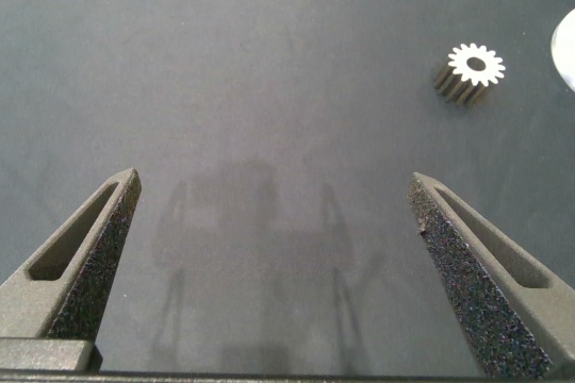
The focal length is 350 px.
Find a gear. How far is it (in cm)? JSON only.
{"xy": [471, 73], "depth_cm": 26.4}
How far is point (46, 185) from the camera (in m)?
0.256
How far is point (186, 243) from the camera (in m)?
0.240
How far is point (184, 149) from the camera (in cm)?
26.9
